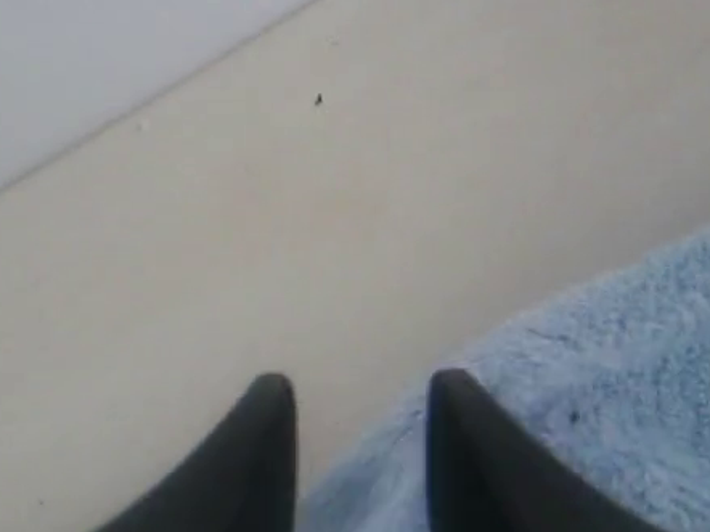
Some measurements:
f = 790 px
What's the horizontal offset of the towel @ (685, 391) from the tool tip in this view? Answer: 9.9 cm to the right.
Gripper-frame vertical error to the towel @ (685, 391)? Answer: 5.3 cm down.
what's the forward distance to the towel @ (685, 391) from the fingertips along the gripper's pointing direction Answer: 11.4 cm.
